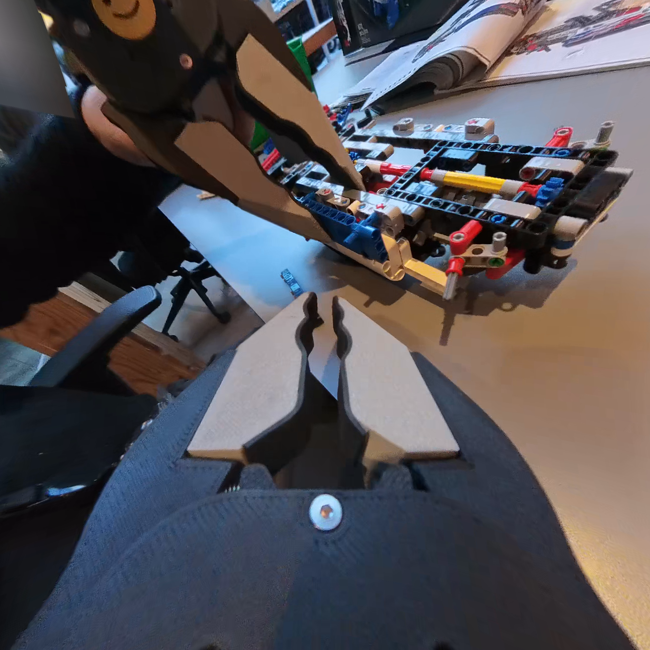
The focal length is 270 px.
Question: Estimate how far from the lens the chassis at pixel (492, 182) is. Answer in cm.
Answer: 13.8 centimetres.

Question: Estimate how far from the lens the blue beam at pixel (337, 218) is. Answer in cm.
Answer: 16.7 centimetres.

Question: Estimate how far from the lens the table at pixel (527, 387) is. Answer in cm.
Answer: 13.2 centimetres.

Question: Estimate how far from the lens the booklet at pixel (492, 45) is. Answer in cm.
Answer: 30.1 centimetres.

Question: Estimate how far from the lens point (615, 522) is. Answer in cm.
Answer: 9.7 centimetres.

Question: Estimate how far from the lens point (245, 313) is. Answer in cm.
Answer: 149.6 centimetres.

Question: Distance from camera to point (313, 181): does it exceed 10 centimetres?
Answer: Yes.

